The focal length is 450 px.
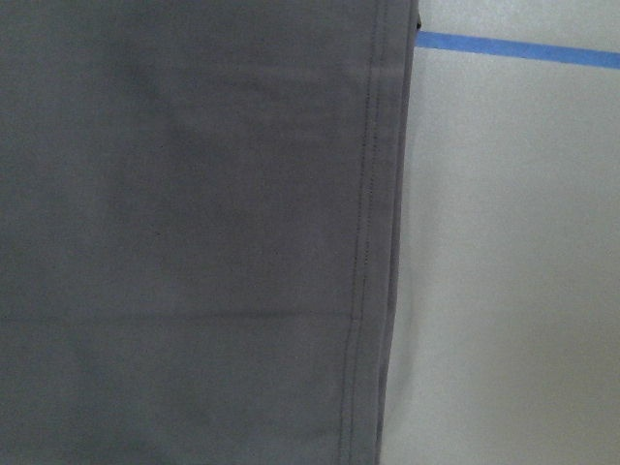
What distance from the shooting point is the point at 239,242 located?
10.80 inches

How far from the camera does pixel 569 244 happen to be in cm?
27.0

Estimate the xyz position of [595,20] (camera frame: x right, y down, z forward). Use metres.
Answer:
(0.176, -0.130, 0.276)

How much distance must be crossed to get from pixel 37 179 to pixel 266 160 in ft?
0.477

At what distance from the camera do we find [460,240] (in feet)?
0.893

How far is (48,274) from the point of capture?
0.277 meters

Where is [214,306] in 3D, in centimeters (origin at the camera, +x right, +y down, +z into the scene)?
(-5.9, 4.6, 27.3)

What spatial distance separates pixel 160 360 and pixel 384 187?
0.565 feet

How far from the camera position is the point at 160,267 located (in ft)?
0.900

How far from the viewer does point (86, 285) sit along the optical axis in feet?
0.904

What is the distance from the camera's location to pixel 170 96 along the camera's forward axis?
0.280 m

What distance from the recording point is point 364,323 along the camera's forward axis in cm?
27.0

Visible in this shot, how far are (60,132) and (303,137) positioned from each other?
15.4 cm

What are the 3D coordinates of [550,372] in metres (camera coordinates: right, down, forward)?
(0.143, 0.085, 0.268)

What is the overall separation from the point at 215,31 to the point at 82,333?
205 millimetres

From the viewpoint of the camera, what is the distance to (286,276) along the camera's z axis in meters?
0.273

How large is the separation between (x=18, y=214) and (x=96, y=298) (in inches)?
2.89

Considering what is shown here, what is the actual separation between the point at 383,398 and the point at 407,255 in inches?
3.45
